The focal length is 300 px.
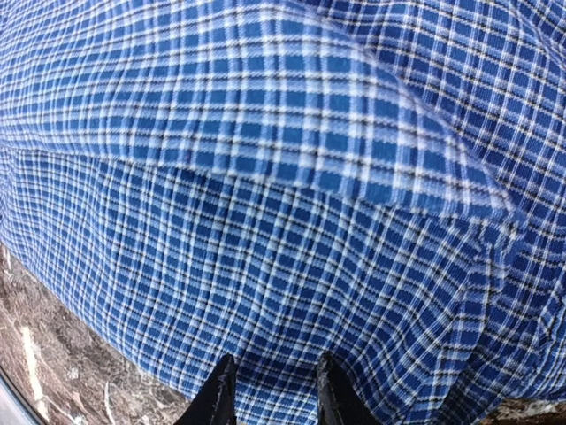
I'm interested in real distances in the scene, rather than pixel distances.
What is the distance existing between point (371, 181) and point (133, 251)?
8.7 centimetres

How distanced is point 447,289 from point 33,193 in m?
0.17

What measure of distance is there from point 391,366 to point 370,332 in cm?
1.2

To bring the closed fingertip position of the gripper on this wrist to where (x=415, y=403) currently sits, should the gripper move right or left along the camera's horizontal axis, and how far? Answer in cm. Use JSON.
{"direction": "right", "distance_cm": 3.9}

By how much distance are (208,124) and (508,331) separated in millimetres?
93

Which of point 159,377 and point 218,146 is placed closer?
point 218,146

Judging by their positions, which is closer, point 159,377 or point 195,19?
point 195,19

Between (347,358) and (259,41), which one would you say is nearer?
(259,41)

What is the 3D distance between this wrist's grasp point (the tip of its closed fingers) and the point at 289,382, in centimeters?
0.8

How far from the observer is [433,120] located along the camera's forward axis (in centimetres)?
5.3

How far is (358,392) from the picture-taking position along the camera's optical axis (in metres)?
0.08

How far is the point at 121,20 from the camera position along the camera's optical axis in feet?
0.23

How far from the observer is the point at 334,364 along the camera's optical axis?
0.271 ft

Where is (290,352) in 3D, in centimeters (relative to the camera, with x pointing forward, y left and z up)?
(9.3, -0.5, -4.6)

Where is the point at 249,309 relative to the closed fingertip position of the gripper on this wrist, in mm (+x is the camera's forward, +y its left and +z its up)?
(1, 9, 21)

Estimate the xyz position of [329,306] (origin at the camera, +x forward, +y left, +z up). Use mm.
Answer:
(88, -16, -28)

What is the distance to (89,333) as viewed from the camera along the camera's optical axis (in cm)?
13.9

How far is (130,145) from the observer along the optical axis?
67mm

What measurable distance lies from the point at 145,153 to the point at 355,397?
0.08m

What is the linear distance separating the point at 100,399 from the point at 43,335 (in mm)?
64

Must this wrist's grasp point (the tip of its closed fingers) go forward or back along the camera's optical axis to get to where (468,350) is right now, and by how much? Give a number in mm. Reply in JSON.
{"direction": "back", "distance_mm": 30}

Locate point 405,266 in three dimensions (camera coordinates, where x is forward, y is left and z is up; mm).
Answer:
(72, -33, -14)

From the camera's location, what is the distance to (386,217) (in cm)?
7.4

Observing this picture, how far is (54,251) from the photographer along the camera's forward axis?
0.394 ft

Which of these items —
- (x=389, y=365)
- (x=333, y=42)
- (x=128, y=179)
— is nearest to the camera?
(x=333, y=42)

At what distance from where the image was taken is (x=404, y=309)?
7.2 centimetres

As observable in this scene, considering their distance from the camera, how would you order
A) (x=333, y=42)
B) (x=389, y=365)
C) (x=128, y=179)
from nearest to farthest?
(x=333, y=42) < (x=389, y=365) < (x=128, y=179)
